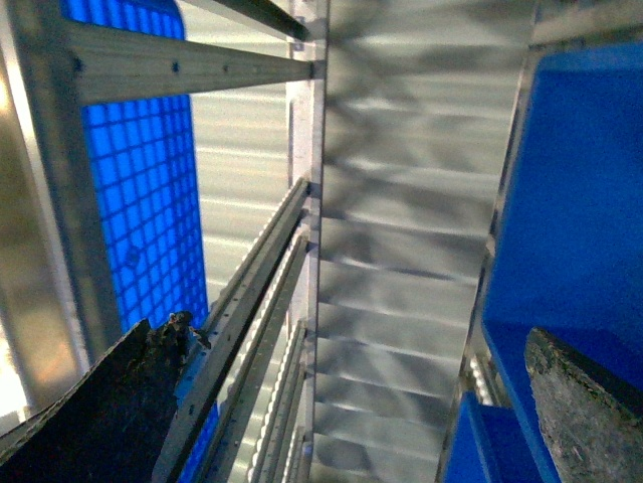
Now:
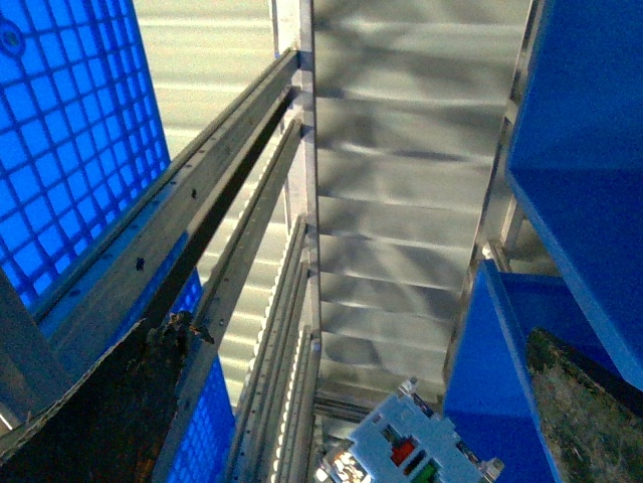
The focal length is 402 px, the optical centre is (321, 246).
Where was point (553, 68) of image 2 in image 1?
[518, 247]
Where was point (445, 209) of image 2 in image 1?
[435, 321]
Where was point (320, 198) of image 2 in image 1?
[320, 305]
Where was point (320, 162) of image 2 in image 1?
[322, 272]
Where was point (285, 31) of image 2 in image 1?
[299, 165]
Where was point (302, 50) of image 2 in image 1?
[313, 182]
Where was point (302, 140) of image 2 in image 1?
[308, 255]
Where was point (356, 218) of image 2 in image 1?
[352, 324]
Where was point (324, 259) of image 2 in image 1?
[320, 360]
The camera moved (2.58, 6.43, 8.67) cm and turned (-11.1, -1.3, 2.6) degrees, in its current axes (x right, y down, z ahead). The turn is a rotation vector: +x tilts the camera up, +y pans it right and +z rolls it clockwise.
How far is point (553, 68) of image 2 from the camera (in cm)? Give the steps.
Match in image 1: (518, 247)
Lens distortion: small
With the camera's turn undone = (518, 247) rotated by (11.1, 1.3, -2.6) degrees = (532, 158)
Parallax in y = 158 - 68 = 90 px
Pixels from centre = 158 - 246 = -88 px
Depth = (focal length * move down - pixels from centre * move ahead) / parallax = (402 * 6.43 - (-88) * 8.67) / 90 = (2584.86 - (-762.96)) / 90 = 3347.82 / 90 = 37.2 cm
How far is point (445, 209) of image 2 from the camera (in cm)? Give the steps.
Match in image 1: (435, 321)
Lens distortion: small
With the camera's turn undone = (435, 321) rotated by (11.1, 1.3, -2.6) degrees = (445, 237)
Parallax in y = 237 - 209 = 28 px
Pixels from centre = 237 - 246 = -9 px
Depth = (focal length * move down - pixels from centre * move ahead) / parallax = (402 * 6.43 - (-9) * 8.67) / 28 = (2584.86 - (-78.03)) / 28 = 2662.89 / 28 = 95.1 cm
